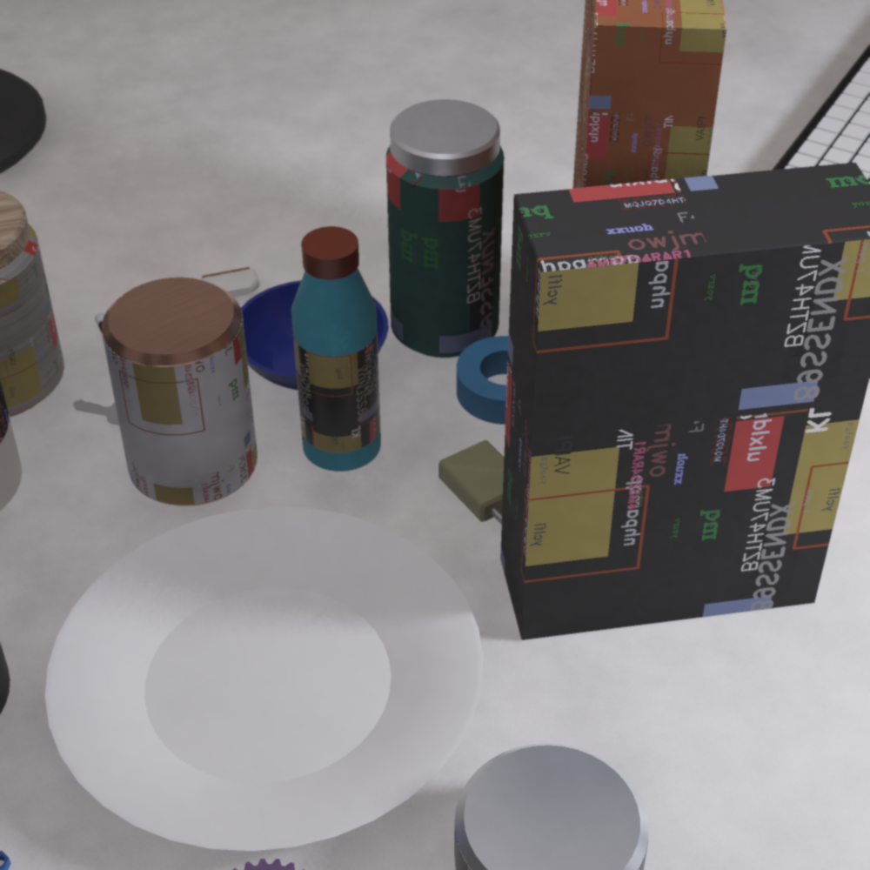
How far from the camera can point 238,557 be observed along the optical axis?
0.82m

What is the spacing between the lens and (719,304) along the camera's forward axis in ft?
2.18

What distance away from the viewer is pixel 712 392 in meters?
0.70

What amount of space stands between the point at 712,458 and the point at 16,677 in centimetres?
36.2

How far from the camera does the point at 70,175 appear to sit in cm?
111.6

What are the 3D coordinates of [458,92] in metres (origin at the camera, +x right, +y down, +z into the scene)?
(0.019, -0.265, 1.200)

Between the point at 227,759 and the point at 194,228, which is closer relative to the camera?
the point at 227,759

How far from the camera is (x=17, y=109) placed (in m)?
1.15

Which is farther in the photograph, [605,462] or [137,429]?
[137,429]

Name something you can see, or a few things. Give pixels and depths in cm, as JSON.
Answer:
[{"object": "box", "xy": [681, 394], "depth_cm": 69.6}, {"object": "charger", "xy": [476, 478], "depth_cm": 86.2}]

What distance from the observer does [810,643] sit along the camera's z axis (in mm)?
794

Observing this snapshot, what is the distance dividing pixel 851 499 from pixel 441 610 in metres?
0.25

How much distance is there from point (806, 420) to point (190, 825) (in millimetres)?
337

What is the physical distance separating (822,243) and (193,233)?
530mm

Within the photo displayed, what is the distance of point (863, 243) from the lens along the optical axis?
65.4 cm

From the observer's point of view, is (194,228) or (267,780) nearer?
(267,780)

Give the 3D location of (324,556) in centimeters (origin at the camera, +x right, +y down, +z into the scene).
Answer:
(-5.9, 6.5, 82.4)

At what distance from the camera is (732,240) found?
2.137 ft
